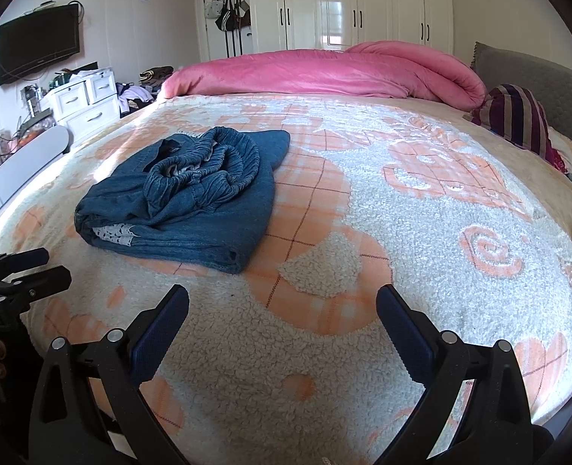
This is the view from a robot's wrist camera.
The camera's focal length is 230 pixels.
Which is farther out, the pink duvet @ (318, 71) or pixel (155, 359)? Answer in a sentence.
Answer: My answer is the pink duvet @ (318, 71).
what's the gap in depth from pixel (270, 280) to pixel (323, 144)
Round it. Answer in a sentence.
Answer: My estimate is 17 cm.
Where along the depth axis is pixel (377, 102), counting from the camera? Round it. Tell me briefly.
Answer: Approximately 63 cm.
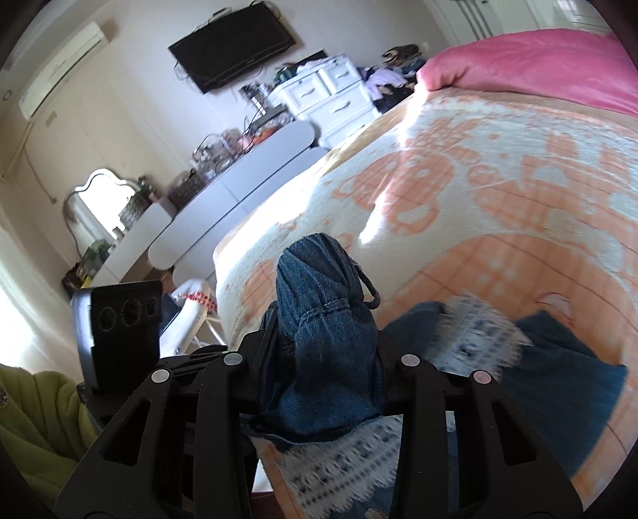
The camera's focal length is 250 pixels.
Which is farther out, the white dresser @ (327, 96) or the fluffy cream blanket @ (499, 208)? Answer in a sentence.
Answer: My answer is the white dresser.
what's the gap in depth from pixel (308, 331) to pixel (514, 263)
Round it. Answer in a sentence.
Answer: My estimate is 9 cm.
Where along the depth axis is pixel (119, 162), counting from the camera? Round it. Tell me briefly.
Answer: Approximately 111 cm.
